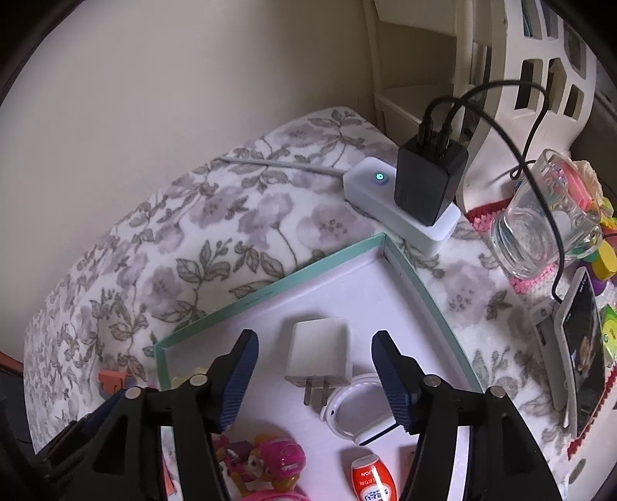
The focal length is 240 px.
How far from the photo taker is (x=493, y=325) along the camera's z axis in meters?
0.16

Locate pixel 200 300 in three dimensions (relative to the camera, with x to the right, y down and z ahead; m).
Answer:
(-0.117, 0.030, 0.227)

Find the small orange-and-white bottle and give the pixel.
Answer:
(372, 479)

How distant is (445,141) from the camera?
0.380 feet

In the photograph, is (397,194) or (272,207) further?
(272,207)

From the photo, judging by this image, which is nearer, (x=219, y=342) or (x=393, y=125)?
(x=219, y=342)

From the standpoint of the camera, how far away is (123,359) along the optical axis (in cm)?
21.4

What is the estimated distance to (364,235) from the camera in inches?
8.76

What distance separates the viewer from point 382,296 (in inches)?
7.53

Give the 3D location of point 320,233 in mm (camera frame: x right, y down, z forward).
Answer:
(8, -38, 234)

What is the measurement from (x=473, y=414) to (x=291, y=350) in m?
0.12

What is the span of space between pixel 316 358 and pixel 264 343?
0.214ft

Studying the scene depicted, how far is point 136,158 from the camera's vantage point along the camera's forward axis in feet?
0.94

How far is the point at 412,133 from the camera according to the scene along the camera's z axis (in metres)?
0.31

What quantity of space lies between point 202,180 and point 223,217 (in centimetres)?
10.8

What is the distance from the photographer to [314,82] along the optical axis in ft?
1.03

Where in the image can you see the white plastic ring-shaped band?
[353,408]

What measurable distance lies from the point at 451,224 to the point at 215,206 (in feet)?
0.90

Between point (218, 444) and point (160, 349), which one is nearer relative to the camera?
point (218, 444)
